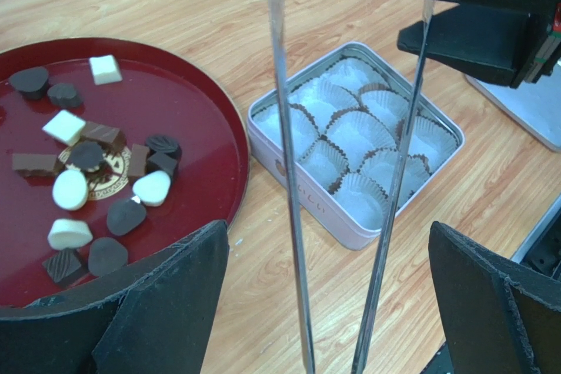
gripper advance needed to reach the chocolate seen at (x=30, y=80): 9 in
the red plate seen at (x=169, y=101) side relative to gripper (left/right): left
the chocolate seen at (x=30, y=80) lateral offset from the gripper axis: 12 in to the left
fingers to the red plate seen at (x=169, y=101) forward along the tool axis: 10 in
